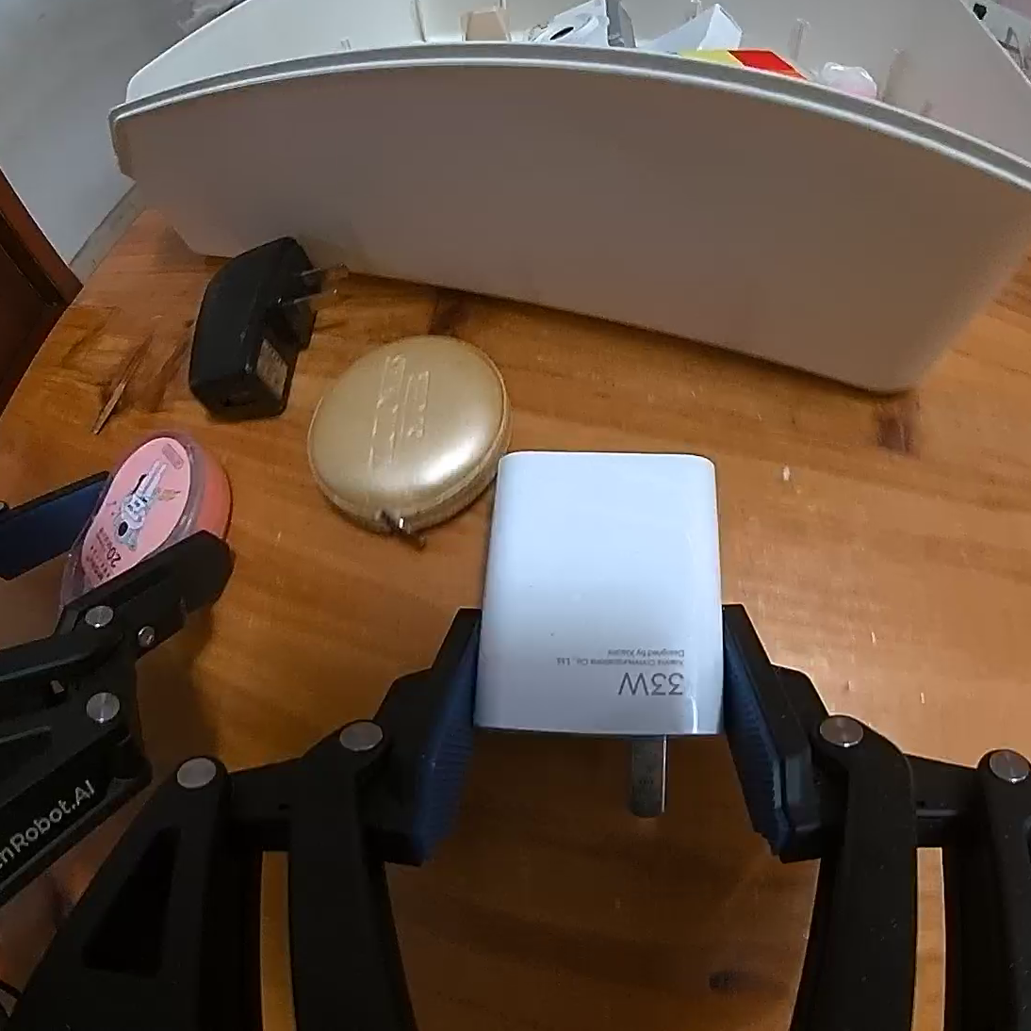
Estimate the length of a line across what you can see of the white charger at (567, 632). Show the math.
True size ≈ 4.3 cm
Endpoints: (479, 630), (722, 637)
Size in the image = √((722 - 479)² + (637 - 630)²) = 243 px
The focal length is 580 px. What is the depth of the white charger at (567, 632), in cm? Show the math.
Depth = focal length · true size / size in the image = 580 · 4.3 / 243 = 10.3 cm
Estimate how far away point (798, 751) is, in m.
0.072
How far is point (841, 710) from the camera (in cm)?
11.4
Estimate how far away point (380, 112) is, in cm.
10.8
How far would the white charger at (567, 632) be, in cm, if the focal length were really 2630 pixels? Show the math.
Depth = focal length · true size / size in the image = 2630 · 4.3 / 243 = 46.5 cm
